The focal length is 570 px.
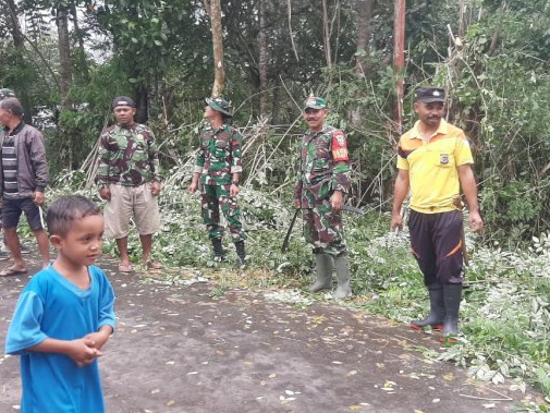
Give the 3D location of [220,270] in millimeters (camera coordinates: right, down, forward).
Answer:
(-591, 690, 6243)

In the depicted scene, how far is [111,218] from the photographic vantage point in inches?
230

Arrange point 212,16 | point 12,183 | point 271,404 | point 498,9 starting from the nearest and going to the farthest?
1. point 271,404
2. point 12,183
3. point 498,9
4. point 212,16

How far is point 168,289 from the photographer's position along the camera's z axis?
218 inches

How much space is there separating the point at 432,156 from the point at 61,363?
305 centimetres

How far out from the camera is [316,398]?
3342mm

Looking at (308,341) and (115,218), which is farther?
(115,218)

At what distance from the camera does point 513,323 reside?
166 inches

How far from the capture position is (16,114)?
5332 mm

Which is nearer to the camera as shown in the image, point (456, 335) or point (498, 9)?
point (456, 335)

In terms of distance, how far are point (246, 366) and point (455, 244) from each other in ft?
5.82

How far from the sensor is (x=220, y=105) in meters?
5.97

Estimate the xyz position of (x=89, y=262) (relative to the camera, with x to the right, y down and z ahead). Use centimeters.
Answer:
(-69, 20, 213)

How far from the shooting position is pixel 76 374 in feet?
6.96

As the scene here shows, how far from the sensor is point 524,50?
662cm

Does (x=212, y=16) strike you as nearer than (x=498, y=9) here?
No

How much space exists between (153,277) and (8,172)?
5.69 feet

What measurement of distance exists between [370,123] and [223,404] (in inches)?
227

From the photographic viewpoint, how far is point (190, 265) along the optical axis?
6541mm

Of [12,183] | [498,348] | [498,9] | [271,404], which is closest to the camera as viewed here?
[271,404]

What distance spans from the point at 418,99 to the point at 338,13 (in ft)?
19.5

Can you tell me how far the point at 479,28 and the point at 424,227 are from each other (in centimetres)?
340

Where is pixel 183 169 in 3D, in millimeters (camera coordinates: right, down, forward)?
(-1355, -551, 8438)
